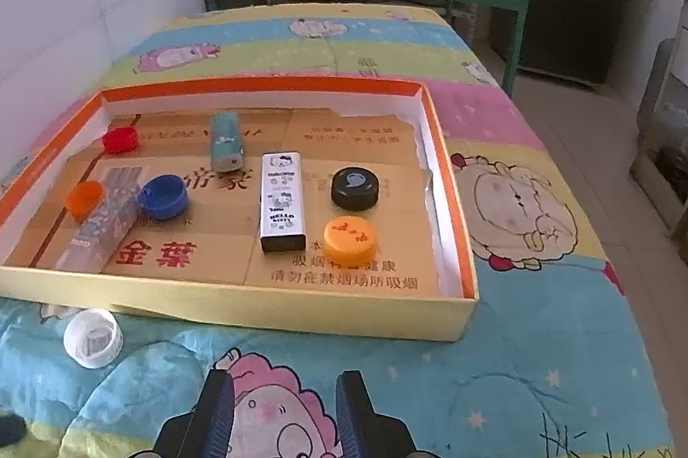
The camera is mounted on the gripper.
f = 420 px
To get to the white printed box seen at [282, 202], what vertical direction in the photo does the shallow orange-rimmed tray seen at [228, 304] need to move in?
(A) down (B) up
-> (B) up
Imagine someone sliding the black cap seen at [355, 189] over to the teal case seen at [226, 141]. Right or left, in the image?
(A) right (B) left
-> (B) left
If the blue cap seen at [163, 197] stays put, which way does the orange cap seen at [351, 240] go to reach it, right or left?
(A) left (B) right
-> (A) left
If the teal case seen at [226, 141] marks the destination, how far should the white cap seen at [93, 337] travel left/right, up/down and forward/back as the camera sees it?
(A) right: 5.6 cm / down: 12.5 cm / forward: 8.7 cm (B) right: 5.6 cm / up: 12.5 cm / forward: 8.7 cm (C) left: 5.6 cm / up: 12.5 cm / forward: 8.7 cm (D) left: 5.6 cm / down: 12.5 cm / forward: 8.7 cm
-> (B) right: 5.6 cm / up: 12.5 cm / forward: 8.7 cm
